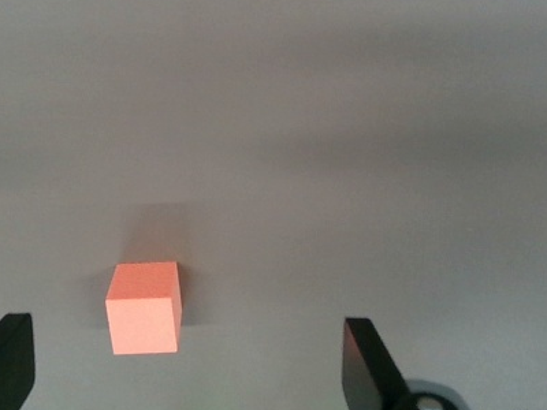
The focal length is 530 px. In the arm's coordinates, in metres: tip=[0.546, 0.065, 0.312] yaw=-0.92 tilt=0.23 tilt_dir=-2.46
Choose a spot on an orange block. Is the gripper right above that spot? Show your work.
Orange block: at (144, 299)
Going straight down, the gripper lands at: (207, 79)
Offset right in the picture ≈ -0.062 m
Offset up in the picture ≈ -0.190 m
Picture right, in the arm's axes = (cos(yaw), sin(yaw)) = (cos(-0.92), sin(-0.92)) = (0.606, -0.796)
Picture up, in the arm's axes = (-sin(yaw), cos(yaw)) = (0.796, 0.606)
Move = offset right · picture right + offset up · picture up = -0.062 · (0.606, -0.796) + (-0.190) · (0.796, 0.606) = (-0.189, -0.066) m
Goal = tip + move = (0.546, 0.065) + (-0.189, -0.066) = (0.357, -0.001) m
Distance to move = √((-0.189)² + (-0.066)²) = 0.200 m
Lined up (within 0.02 m)? 0.200 ≥ 0.02, so no
